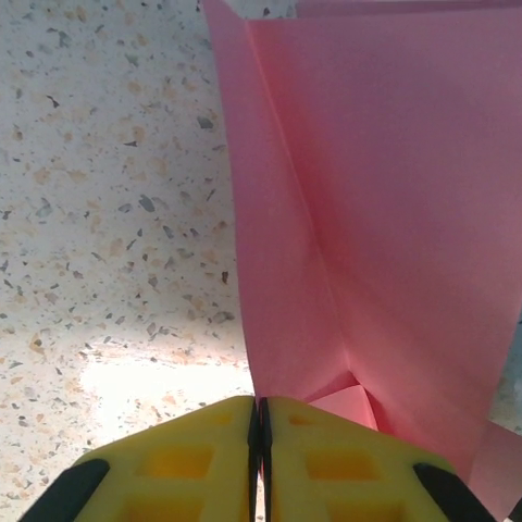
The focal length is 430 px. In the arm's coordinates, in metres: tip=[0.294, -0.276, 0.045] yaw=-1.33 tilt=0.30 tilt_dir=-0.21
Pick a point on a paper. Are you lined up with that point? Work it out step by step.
Paper: pixel (397, 138)
Going straight down, the gripper lands at: (247, 355)
Offset right in the picture ≈ 0.040 m
Offset up in the picture ≈ 0.061 m
Picture right, in the arm's axes = (cos(yaw), sin(yaw)) = (cos(-1.33), sin(-1.33)) = (0.238, -0.971)
Picture up, in the arm's axes = (-sin(yaw), cos(yaw)) = (0.971, 0.238)
Move = offset right × picture right + offset up × picture up = 0.040 × (0.238, -0.971) + 0.061 × (0.971, 0.238) = (0.069, -0.024) m
Goal = tip + move = (0.294, -0.276) + (0.069, -0.024) = (0.363, -0.300) m
Length of the move = √(0.069² + (-0.024)²) = 0.073 m
Lined up (within 0.02 m)? 0.073 ≥ 0.02, so no
